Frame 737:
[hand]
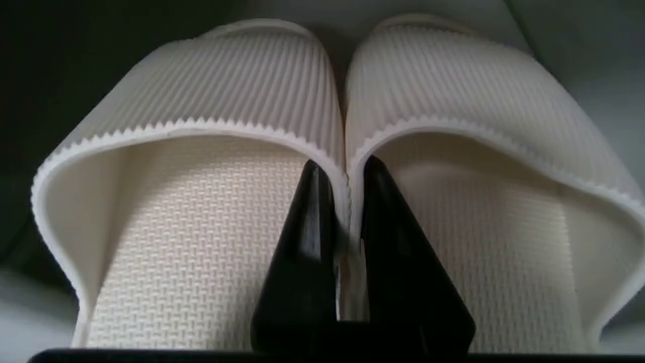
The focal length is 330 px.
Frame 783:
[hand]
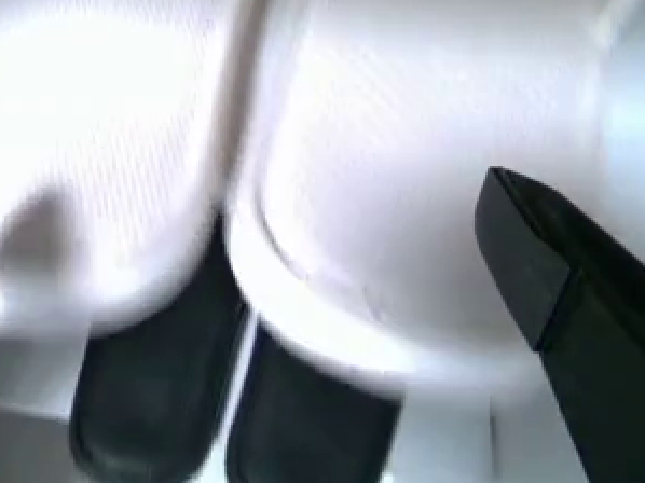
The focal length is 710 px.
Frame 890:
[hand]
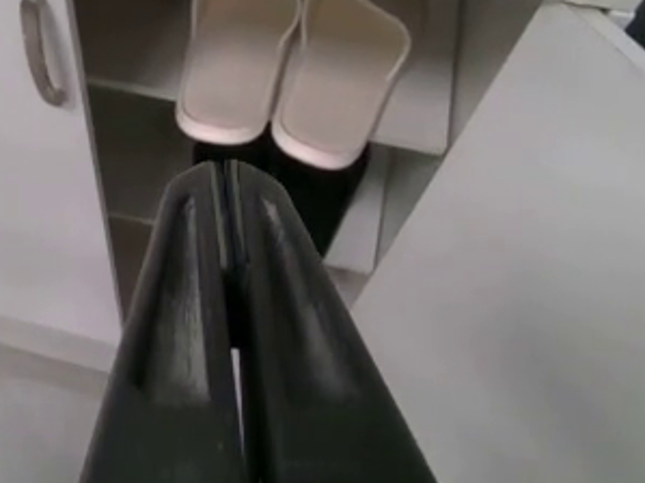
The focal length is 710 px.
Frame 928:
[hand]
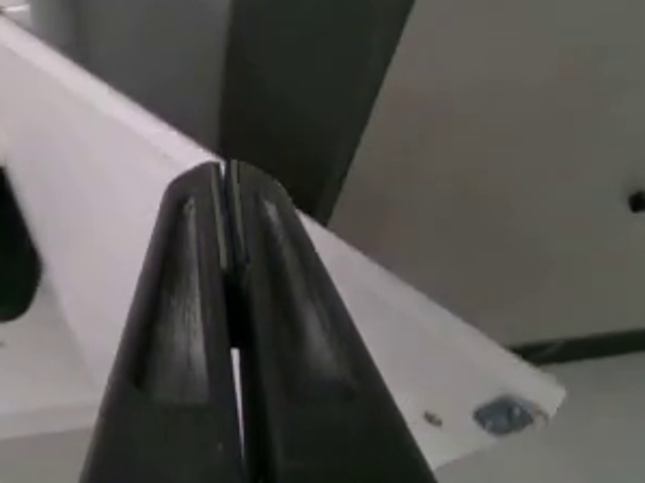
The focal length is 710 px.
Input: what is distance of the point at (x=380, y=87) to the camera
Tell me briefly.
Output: Around 0.404 m.
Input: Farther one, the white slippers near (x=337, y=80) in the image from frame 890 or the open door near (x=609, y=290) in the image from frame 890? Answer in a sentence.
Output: That would be the white slippers.
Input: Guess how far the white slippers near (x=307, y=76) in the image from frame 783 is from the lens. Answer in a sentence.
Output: That's 0.162 m.
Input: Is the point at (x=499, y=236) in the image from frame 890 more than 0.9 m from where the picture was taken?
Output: No
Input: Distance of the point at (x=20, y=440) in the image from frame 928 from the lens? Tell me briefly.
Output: 1.032 m.
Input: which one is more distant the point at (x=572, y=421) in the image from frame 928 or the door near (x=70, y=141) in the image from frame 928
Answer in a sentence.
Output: The farther one is the point at (x=572, y=421) in the image from frame 928.
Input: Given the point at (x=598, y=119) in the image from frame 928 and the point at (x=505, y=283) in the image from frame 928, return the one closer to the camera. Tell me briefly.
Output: the point at (x=598, y=119) in the image from frame 928
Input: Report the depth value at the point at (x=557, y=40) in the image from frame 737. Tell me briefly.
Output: Looks like 0.220 m.
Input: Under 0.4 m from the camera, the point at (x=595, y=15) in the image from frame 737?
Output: Yes
